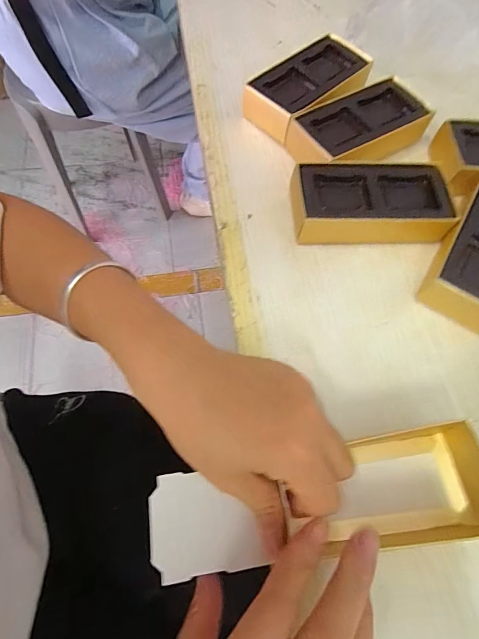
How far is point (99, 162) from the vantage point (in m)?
1.248

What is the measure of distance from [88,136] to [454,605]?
1517mm

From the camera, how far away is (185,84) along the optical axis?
2.374ft

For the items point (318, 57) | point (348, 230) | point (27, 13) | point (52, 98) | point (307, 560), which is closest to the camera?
point (307, 560)

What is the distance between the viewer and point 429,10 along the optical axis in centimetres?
33.8

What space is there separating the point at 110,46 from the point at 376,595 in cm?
79.6

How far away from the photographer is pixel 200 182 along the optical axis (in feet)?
3.418

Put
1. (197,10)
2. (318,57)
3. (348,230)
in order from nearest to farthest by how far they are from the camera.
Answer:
(348,230) < (318,57) < (197,10)

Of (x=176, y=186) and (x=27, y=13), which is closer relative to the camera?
(x=27, y=13)

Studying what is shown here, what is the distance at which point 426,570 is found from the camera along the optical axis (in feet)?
0.692

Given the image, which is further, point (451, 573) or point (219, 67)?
point (219, 67)

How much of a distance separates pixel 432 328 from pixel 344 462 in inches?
5.16

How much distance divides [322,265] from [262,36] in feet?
0.906

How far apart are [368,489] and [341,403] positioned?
51 mm

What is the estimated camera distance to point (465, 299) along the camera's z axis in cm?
24.4

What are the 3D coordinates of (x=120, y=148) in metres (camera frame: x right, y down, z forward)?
(-0.417, -0.601, 1.265)

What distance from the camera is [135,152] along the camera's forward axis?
3.957 feet

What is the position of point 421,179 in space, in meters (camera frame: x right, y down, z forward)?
(0.140, -0.109, 0.282)

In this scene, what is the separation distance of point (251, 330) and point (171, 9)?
28.81 inches

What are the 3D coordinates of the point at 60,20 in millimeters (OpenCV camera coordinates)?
(-287, -480, 569)

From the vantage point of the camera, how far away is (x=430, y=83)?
36.0cm

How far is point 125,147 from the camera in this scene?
1.271 meters

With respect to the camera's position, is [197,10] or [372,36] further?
[197,10]
